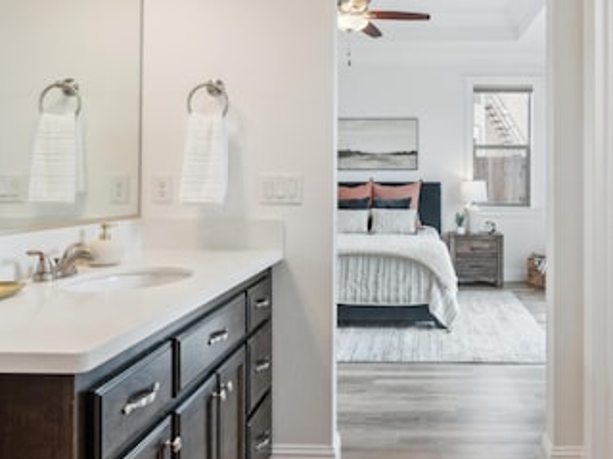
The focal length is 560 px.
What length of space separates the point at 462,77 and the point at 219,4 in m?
4.55

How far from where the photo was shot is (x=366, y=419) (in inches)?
114

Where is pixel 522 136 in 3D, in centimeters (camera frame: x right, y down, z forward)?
(258, -111, 630)

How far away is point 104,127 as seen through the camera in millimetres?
2282

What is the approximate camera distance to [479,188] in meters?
6.10

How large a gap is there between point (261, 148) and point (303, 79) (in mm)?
332

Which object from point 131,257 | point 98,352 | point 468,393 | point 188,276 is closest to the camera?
point 98,352

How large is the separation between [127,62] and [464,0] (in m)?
3.91

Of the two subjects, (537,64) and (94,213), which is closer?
(94,213)

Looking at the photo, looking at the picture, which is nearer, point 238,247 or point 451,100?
point 238,247

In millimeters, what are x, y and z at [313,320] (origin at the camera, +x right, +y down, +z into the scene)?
(44, 368, 2364)

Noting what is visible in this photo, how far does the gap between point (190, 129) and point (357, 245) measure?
2502 mm

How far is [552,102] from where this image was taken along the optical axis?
2.12m

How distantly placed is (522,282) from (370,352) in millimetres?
3118

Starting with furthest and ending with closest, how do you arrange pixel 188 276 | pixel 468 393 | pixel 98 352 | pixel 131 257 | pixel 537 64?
1. pixel 537 64
2. pixel 468 393
3. pixel 131 257
4. pixel 188 276
5. pixel 98 352

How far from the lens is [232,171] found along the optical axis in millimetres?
2394

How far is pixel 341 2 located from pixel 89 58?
2.39 meters

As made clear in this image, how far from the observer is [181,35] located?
241 cm

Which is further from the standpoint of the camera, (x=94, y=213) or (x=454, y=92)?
(x=454, y=92)

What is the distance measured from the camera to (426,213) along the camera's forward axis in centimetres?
629

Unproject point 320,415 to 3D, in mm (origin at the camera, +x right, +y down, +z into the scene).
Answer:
(77, 757, 2374)

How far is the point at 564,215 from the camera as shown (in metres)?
2.11

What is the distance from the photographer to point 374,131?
6.50 meters
